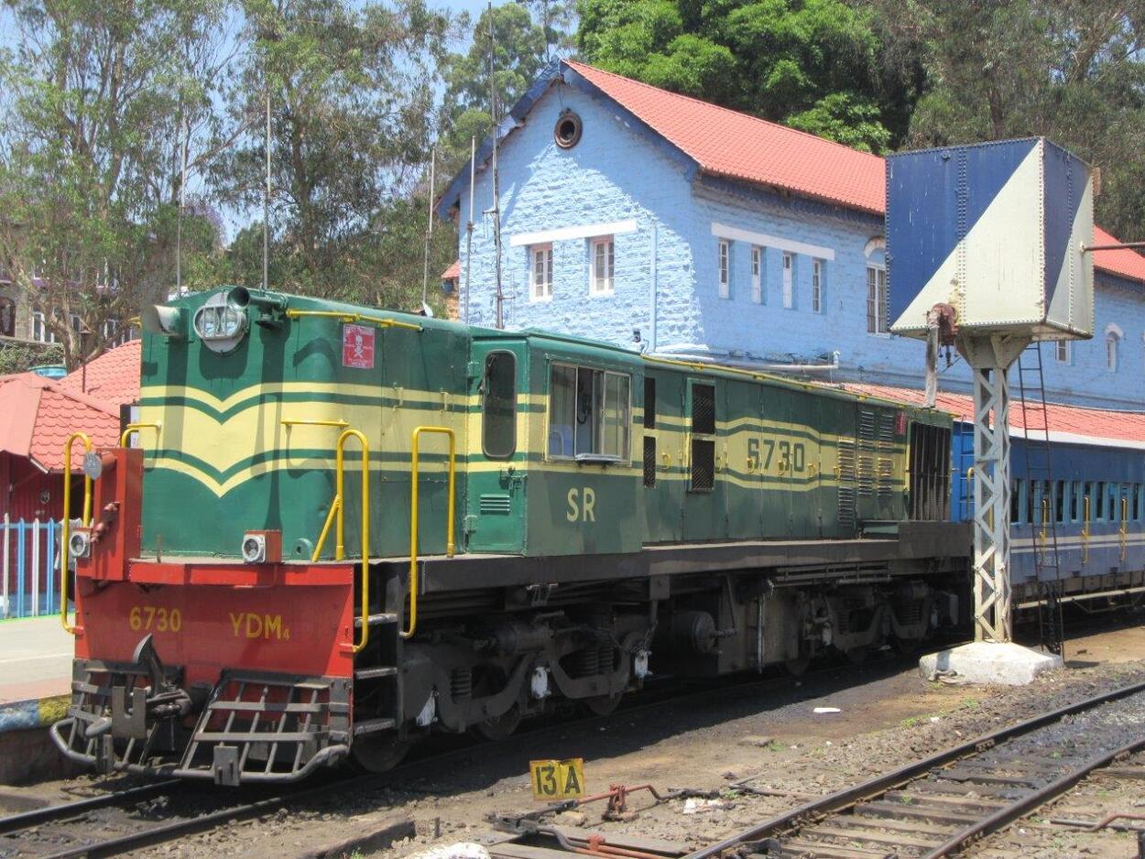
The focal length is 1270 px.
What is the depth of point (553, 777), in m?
8.391
